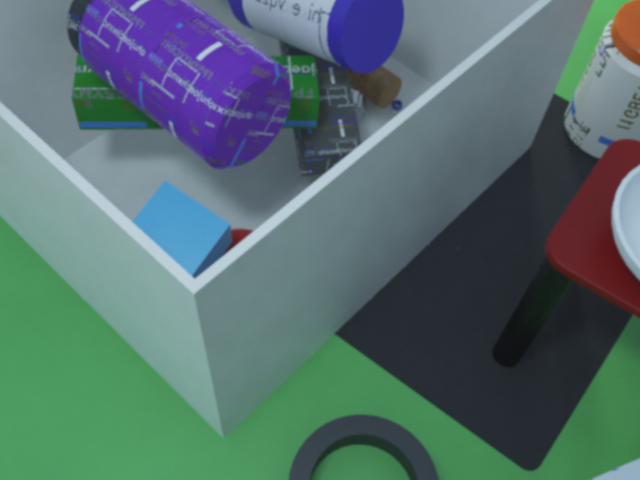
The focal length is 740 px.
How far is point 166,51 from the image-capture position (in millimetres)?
472

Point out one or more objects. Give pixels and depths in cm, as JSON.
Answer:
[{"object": "jar", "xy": [637, 75], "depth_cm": 61.6}, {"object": "cylinder", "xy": [376, 86], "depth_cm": 69.8}, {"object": "bottle", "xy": [318, 11], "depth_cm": 53.3}]

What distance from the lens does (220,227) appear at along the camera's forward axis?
0.503 metres

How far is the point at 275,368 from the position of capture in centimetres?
53.4

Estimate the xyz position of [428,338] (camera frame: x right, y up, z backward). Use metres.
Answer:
(0.088, -0.080, -0.595)

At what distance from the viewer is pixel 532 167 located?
698mm

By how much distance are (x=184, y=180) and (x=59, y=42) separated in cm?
15.4

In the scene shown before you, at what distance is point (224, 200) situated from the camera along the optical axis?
0.658 meters

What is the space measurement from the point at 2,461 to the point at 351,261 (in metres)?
0.288

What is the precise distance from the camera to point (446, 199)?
600mm

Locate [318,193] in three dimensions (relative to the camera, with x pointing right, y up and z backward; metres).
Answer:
(-0.001, 0.025, -0.399)

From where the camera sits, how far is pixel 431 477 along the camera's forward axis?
510 millimetres

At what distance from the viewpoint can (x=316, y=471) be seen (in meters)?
0.533

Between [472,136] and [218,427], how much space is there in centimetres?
28.3
